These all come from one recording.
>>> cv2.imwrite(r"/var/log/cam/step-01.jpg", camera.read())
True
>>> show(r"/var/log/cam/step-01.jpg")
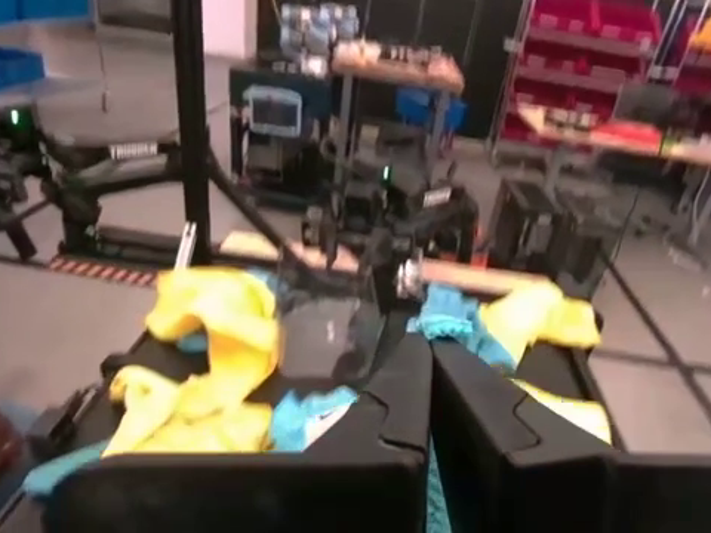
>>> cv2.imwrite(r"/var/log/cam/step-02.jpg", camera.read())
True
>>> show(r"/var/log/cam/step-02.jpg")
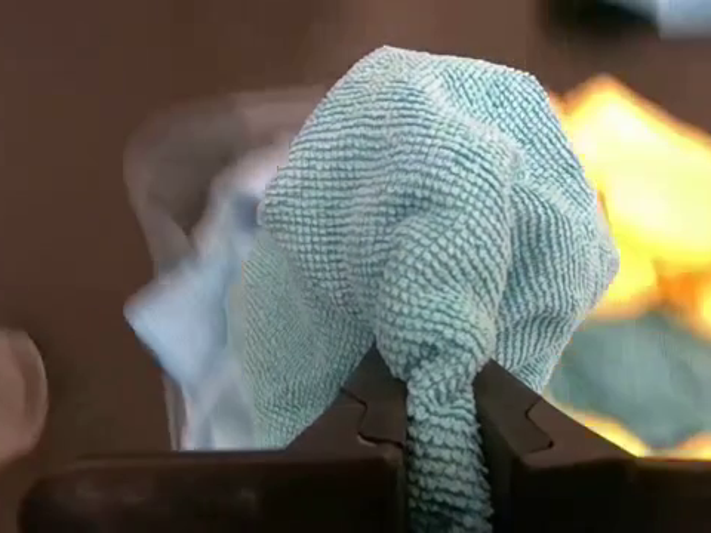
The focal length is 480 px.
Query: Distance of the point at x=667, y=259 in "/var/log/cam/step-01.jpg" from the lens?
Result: 318.5 cm
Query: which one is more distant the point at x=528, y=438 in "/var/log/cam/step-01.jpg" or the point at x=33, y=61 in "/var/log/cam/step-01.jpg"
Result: the point at x=33, y=61 in "/var/log/cam/step-01.jpg"
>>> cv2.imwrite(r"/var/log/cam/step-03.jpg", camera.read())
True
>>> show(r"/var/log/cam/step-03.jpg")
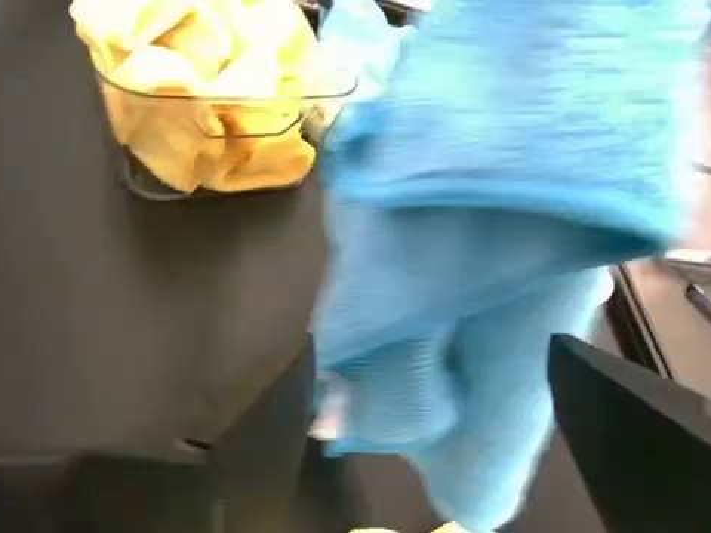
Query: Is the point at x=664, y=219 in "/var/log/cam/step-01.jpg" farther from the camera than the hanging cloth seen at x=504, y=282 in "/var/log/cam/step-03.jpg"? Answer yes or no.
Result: yes
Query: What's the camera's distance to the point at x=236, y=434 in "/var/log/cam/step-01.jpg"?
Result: 61.1 cm
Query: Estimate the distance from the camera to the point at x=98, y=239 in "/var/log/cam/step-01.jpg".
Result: 97.5 cm
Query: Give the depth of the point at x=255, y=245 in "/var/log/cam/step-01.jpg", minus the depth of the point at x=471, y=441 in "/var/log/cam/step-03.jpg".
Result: 91.3 cm
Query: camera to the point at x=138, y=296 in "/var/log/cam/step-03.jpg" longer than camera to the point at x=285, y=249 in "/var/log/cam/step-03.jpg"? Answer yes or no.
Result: no
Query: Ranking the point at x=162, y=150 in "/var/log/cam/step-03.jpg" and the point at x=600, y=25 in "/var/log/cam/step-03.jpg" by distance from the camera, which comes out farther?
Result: the point at x=162, y=150 in "/var/log/cam/step-03.jpg"
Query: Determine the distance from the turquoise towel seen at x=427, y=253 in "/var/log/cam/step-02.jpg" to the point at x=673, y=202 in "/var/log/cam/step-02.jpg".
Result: 26.8 cm
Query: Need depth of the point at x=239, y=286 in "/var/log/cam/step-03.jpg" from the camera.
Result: 34.9 cm
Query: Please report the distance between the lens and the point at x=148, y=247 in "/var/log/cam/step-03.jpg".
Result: 34.1 cm
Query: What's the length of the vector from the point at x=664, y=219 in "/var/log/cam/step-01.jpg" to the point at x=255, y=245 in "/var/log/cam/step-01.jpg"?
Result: 365.9 cm
